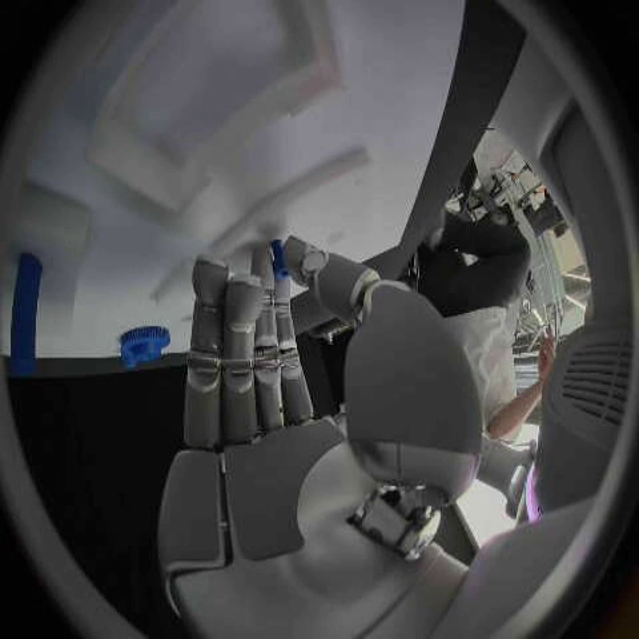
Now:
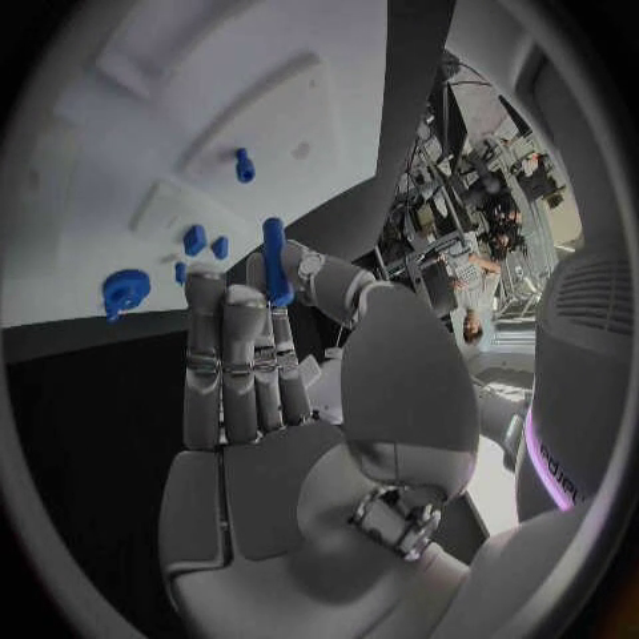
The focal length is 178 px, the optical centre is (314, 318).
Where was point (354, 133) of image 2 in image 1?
[386, 216]
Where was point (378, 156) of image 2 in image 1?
[404, 229]
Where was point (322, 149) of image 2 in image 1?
[354, 232]
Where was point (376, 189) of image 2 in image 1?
[397, 256]
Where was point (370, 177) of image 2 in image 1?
[394, 246]
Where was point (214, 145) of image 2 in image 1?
[248, 235]
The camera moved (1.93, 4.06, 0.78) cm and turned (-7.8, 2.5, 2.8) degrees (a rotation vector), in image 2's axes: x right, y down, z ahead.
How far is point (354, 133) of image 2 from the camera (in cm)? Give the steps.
Match in image 1: (386, 216)
Lens distortion: too large to triangulate
Estimated depth ≈ 13.4 cm
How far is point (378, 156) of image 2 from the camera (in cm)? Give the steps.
Match in image 1: (404, 229)
Lens distortion: too large to triangulate
Estimated depth ≈ 17.8 cm
